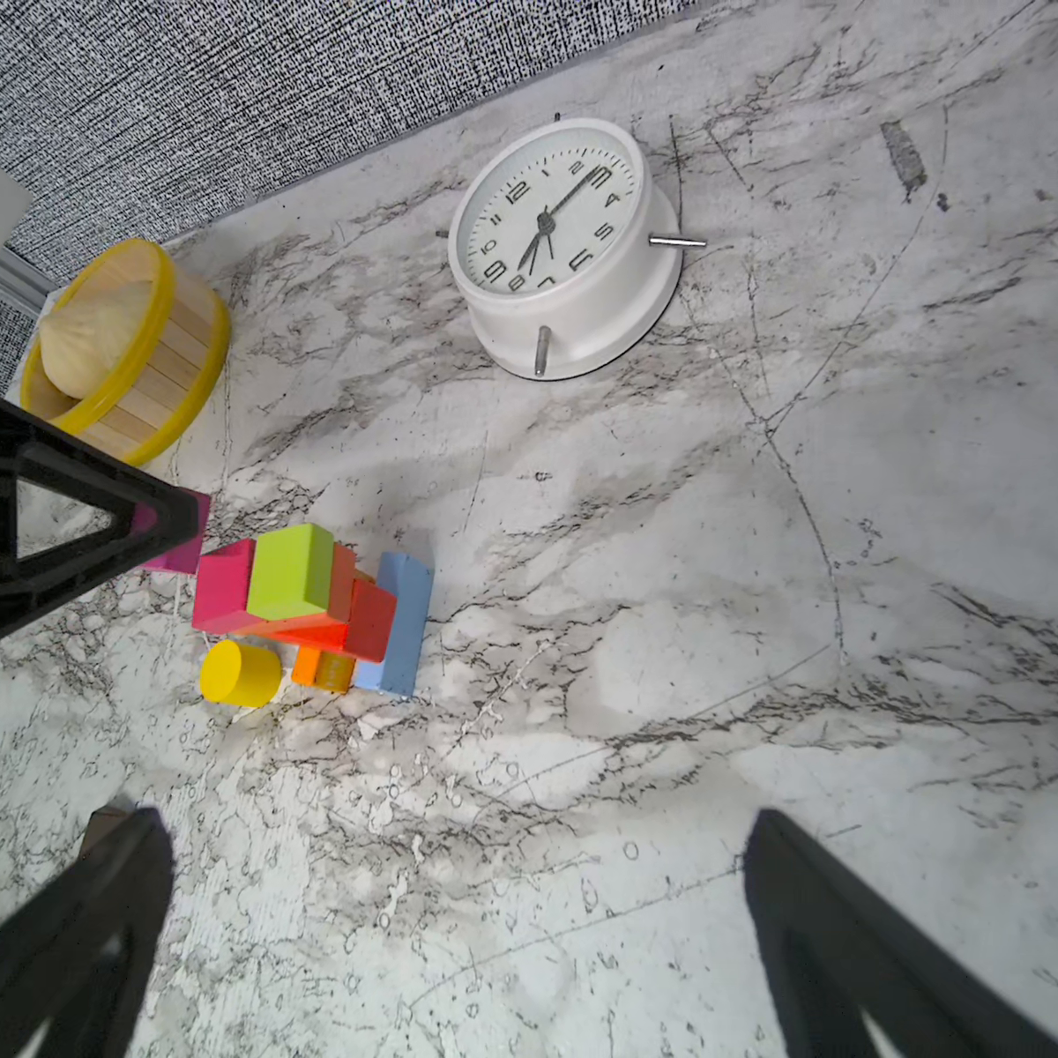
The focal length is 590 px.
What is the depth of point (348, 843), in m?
0.274
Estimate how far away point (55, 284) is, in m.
0.748
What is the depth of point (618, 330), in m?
0.284
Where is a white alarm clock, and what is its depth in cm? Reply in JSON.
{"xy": [563, 273], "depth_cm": 27.6}
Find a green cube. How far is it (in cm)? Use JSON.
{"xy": [293, 553], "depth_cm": 23.1}
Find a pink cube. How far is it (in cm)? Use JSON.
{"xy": [222, 614], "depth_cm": 23.7}
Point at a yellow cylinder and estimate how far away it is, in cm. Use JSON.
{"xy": [240, 677], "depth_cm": 30.4}
